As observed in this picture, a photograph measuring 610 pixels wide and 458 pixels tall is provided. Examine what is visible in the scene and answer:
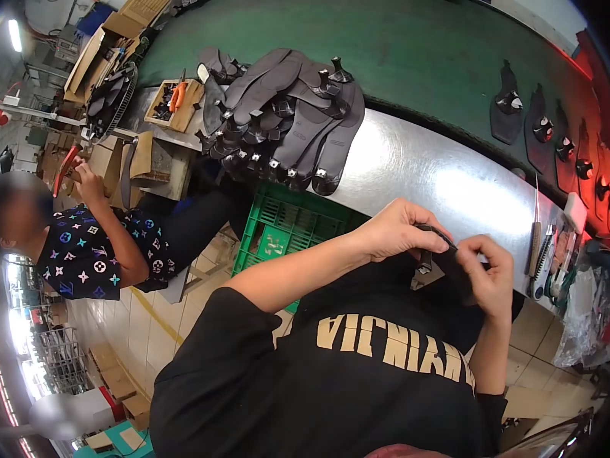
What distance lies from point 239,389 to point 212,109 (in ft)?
2.01

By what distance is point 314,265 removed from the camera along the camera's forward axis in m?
0.30

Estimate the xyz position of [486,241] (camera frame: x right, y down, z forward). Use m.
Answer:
(0.227, 0.015, 0.226)

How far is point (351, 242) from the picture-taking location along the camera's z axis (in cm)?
28.2

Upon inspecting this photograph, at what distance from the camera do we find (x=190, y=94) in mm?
519

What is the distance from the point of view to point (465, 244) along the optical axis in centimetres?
24.9

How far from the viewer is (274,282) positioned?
0.31 m

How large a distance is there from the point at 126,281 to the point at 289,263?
1.710 ft

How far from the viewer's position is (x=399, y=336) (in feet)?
0.75

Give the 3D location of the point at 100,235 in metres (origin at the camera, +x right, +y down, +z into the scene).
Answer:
(-0.612, 0.020, 0.502)

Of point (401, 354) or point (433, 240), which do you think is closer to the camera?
point (401, 354)

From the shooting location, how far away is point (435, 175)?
0.36m

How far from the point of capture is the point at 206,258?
150.5 centimetres

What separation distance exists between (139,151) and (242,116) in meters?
0.48

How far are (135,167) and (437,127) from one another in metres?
0.85

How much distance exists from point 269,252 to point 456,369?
60.8 cm

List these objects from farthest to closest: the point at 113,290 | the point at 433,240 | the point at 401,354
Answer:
1. the point at 113,290
2. the point at 433,240
3. the point at 401,354

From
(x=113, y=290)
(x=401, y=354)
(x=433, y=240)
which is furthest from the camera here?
(x=113, y=290)

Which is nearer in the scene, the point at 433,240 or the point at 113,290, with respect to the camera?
the point at 433,240

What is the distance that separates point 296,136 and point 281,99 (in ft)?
0.30

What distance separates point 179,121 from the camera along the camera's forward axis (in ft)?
1.76

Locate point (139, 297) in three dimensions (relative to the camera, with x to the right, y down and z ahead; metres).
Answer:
(-1.827, 0.762, 2.040)
